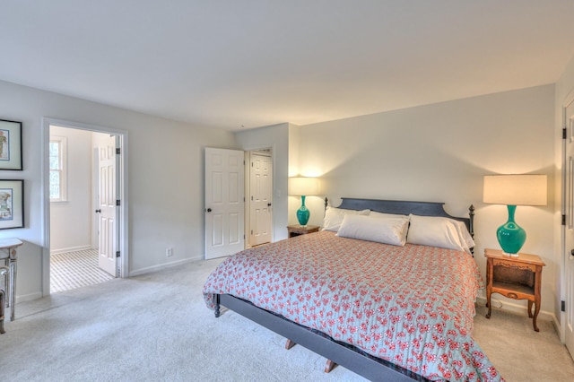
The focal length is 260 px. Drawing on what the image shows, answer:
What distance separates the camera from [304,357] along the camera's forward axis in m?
2.03

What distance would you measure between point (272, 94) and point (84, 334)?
115 inches

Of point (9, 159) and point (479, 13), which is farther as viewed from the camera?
point (9, 159)

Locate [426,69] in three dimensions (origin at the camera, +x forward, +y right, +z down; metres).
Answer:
(2.33, 1.24, -1.08)

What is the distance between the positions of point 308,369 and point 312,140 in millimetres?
3344

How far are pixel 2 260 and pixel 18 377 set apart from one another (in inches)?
55.8

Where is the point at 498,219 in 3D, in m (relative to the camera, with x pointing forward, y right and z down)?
(2.92, 2.35, 0.31)

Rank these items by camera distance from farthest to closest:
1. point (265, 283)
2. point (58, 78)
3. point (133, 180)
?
point (133, 180), point (58, 78), point (265, 283)

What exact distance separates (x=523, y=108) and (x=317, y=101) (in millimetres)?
2171

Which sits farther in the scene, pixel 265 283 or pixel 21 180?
pixel 21 180

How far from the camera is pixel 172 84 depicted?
2732 mm

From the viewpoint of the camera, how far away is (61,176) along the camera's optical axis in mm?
5000

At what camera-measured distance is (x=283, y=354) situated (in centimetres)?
206

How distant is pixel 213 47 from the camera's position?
2.00m

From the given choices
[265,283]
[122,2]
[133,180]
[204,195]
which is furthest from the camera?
[204,195]

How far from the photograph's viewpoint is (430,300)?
155 centimetres

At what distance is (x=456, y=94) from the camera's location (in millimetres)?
2953

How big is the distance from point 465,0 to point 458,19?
0.17 metres

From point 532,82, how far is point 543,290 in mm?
2100

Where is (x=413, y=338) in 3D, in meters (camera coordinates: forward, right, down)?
(1.42, 0.68, 0.80)

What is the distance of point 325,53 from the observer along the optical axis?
6.76 feet

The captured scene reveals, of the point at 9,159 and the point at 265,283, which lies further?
the point at 9,159

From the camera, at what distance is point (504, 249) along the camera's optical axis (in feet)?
8.73
